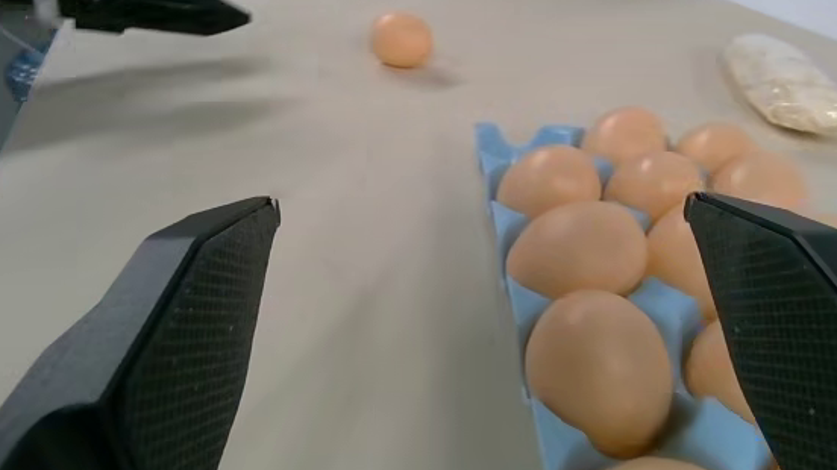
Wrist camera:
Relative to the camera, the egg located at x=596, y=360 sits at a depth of 6 inches.
